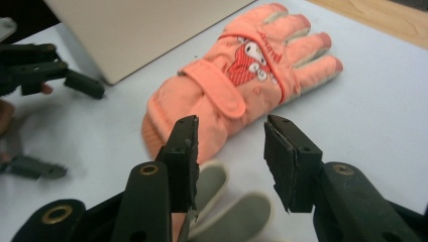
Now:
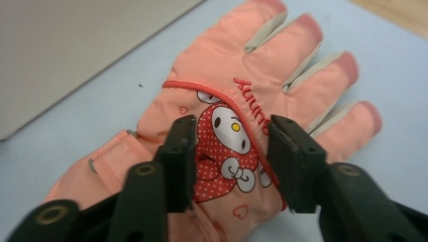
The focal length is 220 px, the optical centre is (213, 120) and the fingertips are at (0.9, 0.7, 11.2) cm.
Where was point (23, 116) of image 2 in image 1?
[126, 71]
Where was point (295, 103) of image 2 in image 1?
[290, 50]
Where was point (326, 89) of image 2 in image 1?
[308, 44]
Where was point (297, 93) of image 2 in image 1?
[291, 46]
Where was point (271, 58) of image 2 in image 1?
[276, 28]
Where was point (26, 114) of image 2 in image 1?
[128, 70]
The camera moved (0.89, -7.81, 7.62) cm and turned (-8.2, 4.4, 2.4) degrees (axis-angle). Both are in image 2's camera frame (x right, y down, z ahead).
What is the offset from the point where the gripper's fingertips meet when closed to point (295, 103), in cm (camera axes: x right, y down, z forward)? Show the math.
In image 1: (290, 50)
Lens distortion: small
Corrected for the turn = (290, 50) rotated by (8.2, -4.4, -2.4) degrees = (272, 13)
Parallax in y = 13 - 103 = -90 px
Pixels from centre = 13 - 120 = -107 px
Depth = (focal length * move down - pixels from centre * move ahead) / parallax = (220 * (-7.81) - (-107) * 7.62) / (-90) = (-1718.2 - (-815.34)) / (-90) = -902.86 / (-90) = 10.0 cm
Right of the camera = (x - centre x) * depth / focal length = (295 - 213) * 10.0 / 220 = 3.7 cm
Down from the camera = (y - centre y) * depth / focal length = (103 - 120) * 10.0 / 220 = -0.8 cm
Offset = (right, down, depth) - fingertips = (3.7, -0.8, 10.0) - (0.9, 0.7, 11.2) = (2.8, -1.5, -1.2) cm
Between the fingers? maybe
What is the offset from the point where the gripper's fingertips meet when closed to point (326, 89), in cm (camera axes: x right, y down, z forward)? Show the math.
In image 1: (308, 44)
Lens distortion: small
Corrected for the turn = (308, 44) rotated by (8.2, -4.4, -2.4) degrees = (290, 6)
Parallax in y = 6 - 89 = -83 px
Pixels from centre = 6 - 120 = -114 px
Depth = (focal length * move down - pixels from centre * move ahead) / parallax = (220 * (-7.81) - (-114) * 7.62) / (-83) = (-1718.2 - (-868.68)) / (-83) = -849.52 / (-83) = 10.2 cm
Right of the camera = (x - centre x) * depth / focal length = (326 - 213) * 10.2 / 220 = 5.2 cm
Down from the camera = (y - centre y) * depth / focal length = (89 - 120) * 10.2 / 220 = -1.4 cm
Offset = (right, down, depth) - fingertips = (5.2, -1.4, 10.2) - (0.9, 0.7, 11.2) = (4.3, -2.1, -1.0) cm
Between the fingers? no
